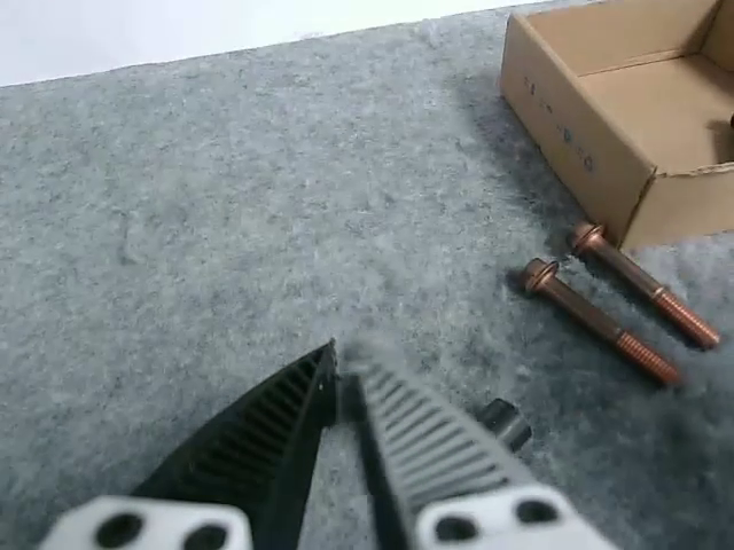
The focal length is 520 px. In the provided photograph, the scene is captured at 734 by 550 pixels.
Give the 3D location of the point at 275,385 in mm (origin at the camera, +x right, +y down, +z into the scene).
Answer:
(-20, 24, 115)

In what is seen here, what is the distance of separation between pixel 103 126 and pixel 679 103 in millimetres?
382

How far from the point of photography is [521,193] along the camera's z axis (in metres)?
0.28

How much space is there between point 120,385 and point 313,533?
107 mm

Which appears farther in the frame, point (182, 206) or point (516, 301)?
point (182, 206)

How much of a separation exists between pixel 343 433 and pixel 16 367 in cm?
15.6

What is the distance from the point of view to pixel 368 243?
0.27 meters

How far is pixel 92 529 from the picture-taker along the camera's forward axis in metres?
0.07

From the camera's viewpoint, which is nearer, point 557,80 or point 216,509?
point 216,509

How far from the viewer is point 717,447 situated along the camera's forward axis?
0.611 ft

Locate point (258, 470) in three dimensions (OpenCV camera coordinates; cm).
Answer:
(-1.9, 3.4, 8.9)

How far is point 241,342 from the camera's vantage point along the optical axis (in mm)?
234

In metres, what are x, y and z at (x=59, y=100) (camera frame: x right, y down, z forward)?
(-0.234, -0.133, 0.394)

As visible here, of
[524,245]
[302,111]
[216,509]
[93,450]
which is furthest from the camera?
[302,111]

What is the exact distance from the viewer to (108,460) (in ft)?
0.67

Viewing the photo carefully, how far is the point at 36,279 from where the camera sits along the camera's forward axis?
0.896ft

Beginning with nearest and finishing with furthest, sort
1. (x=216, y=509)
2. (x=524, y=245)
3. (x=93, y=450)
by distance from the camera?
(x=216, y=509) < (x=93, y=450) < (x=524, y=245)

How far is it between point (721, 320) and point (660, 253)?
0.04 meters

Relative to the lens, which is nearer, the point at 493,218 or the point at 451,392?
the point at 451,392

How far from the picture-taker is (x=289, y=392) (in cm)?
11.4

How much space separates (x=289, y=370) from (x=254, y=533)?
1.92 inches

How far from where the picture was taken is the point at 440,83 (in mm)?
367
